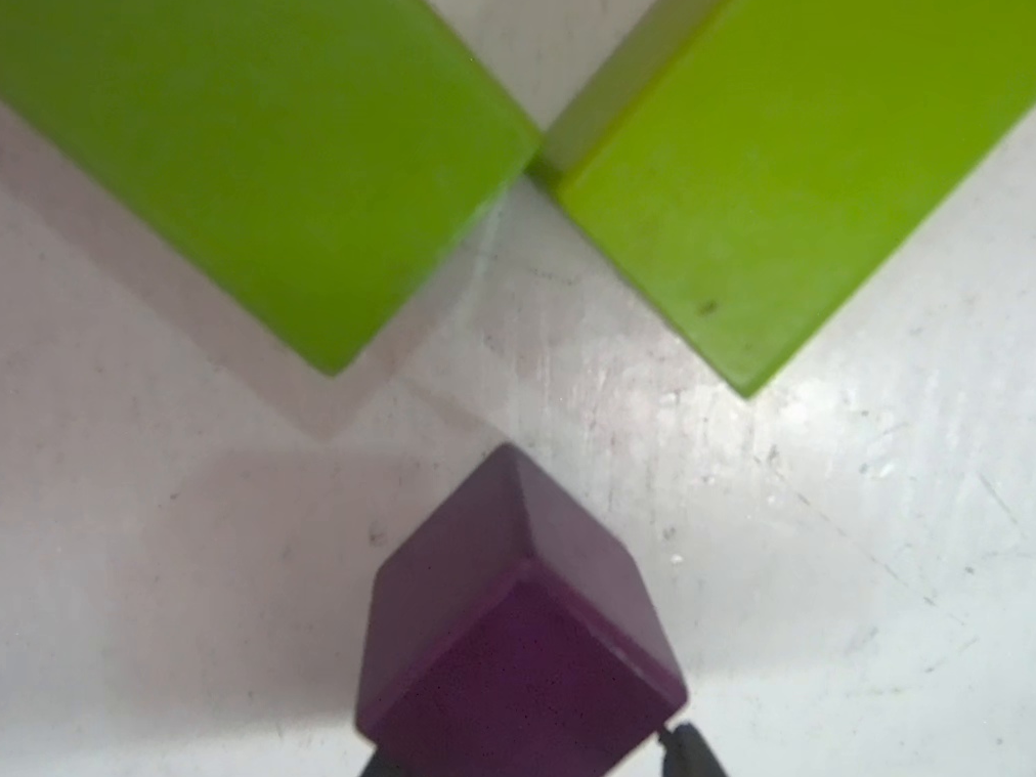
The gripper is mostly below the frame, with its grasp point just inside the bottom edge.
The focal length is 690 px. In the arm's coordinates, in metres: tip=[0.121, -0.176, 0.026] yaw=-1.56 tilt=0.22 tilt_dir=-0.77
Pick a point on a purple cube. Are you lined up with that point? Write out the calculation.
Purple cube: at (517, 650)
Going straight down, the gripper lands at: (532, 760)
Error right in the image ≈ -0.003 m
Error up in the image ≈ 0.025 m
Image right, in the arm's axes = (cos(yaw), sin(yaw)) = (cos(-1.56), sin(-1.56)) = (0.011, -1.000)
Image up, in the arm's axes = (-sin(yaw), cos(yaw)) = (1.000, 0.011)
Move = error right × image right + error up × image up = -0.003 × (0.011, -1.000) + 0.025 × (1.000, 0.011) = (0.025, 0.003) m
Target = tip + move = (0.121, -0.176) + (0.025, 0.003) = (0.146, -0.173) m
Length of the move = √(0.025² + 0.003²) = 0.025 m
Lined up (within 0.02 m)? 0.025 ≥ 0.02, so no
